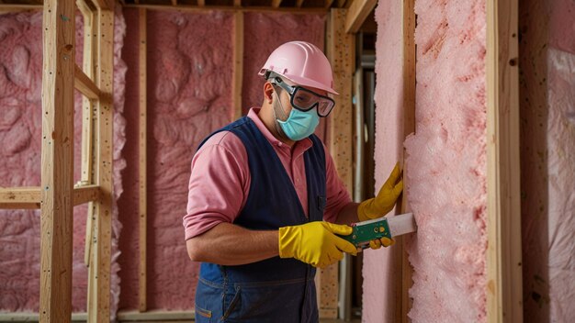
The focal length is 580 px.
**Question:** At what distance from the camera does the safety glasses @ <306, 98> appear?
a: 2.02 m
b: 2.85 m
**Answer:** a: 2.02 m

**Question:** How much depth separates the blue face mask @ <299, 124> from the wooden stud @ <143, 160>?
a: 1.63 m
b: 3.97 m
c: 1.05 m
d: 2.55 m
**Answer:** a: 1.63 m

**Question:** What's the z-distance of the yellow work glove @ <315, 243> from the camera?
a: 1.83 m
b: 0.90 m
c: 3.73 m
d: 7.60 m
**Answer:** a: 1.83 m

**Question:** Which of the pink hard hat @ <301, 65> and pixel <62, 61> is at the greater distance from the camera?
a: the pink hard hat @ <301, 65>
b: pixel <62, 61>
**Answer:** b: pixel <62, 61>

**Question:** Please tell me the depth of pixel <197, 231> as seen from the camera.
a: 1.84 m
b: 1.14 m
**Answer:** a: 1.84 m

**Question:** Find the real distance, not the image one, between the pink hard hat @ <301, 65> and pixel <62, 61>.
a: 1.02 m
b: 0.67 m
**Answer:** a: 1.02 m

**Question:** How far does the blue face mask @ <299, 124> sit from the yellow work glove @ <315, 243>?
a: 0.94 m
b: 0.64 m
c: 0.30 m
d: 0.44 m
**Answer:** d: 0.44 m

